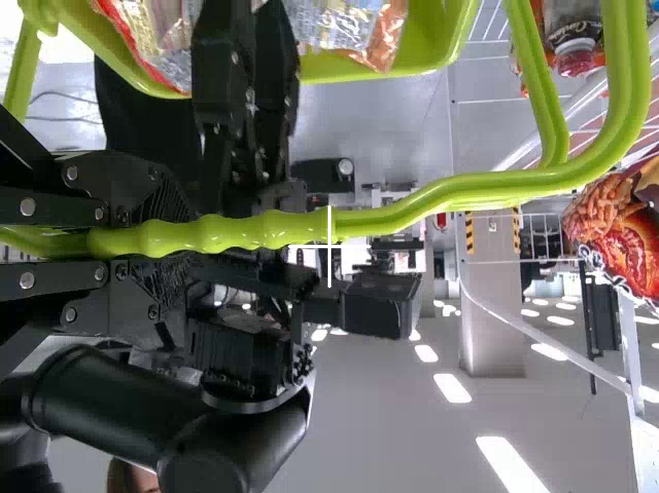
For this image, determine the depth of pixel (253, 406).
It's about 11.4 in away.
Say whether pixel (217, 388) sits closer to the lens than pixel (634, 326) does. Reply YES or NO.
YES
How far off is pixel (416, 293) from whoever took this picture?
About 9.7 in.
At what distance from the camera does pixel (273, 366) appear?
Roughly 11.3 in from the viewpoint.
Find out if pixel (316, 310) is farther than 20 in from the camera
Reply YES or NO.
NO
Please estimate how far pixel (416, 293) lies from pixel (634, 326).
They're about 22.2 in apart.
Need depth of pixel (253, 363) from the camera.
Somewhere near 11.5 in.
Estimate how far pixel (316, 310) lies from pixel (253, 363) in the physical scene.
They're about 2.9 in apart.
